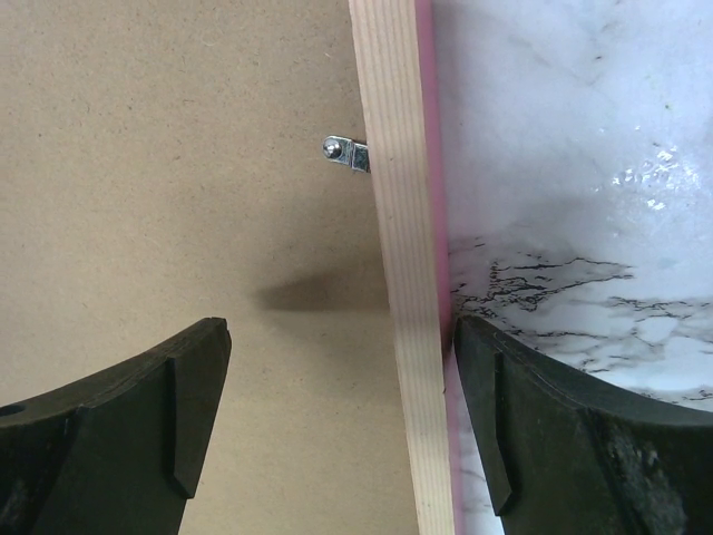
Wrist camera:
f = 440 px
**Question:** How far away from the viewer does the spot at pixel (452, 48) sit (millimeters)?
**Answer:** approximately 114 millimeters

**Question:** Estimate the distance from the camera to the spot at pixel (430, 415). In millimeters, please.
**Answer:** approximately 152 millimeters

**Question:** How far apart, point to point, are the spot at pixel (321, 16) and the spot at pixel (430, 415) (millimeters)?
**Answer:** approximately 129 millimeters

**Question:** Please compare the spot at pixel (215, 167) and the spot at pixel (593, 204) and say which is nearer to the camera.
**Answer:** the spot at pixel (593, 204)

